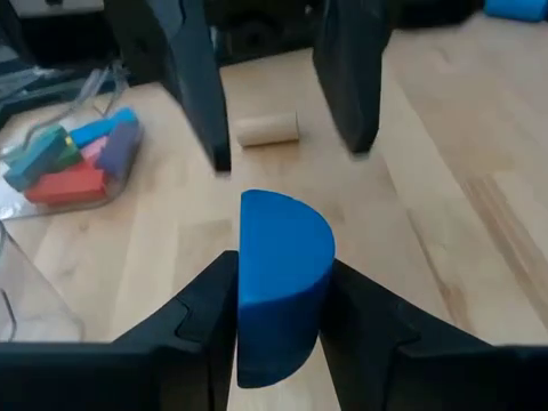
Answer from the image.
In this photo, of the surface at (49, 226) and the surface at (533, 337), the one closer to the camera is the surface at (533, 337).
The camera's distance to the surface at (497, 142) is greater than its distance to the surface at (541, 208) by 5 cm.
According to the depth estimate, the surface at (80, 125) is 47 cm from the camera.
